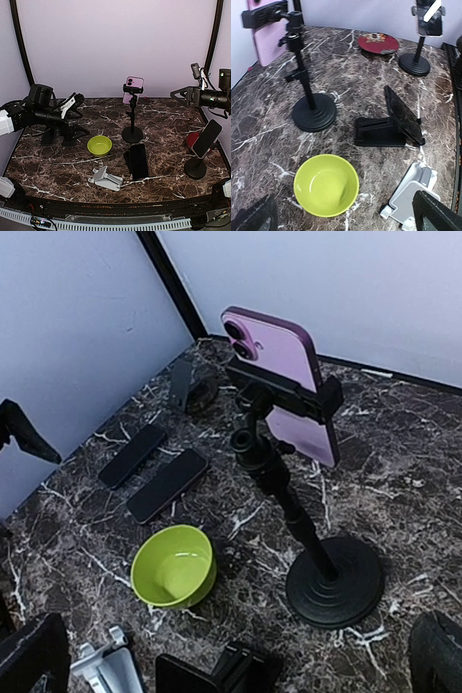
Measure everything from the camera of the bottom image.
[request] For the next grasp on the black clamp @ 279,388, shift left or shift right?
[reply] right
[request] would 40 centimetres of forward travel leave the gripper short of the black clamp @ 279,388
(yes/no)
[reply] no
